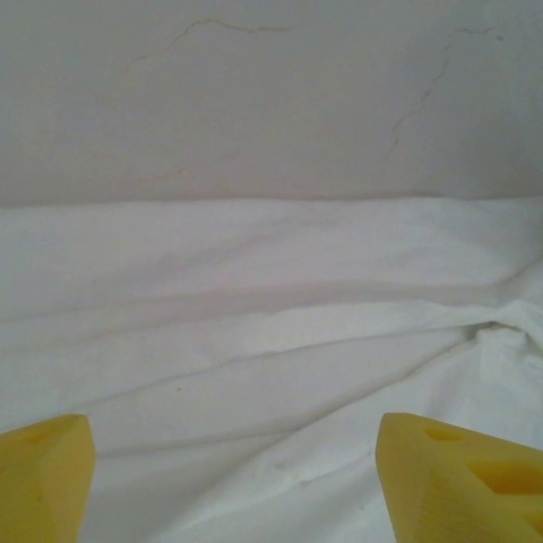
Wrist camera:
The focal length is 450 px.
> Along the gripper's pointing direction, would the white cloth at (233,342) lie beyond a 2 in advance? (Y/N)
Y
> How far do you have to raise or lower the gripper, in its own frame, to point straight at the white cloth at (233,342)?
down by 2.4 in
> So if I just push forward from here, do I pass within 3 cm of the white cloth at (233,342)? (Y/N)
N
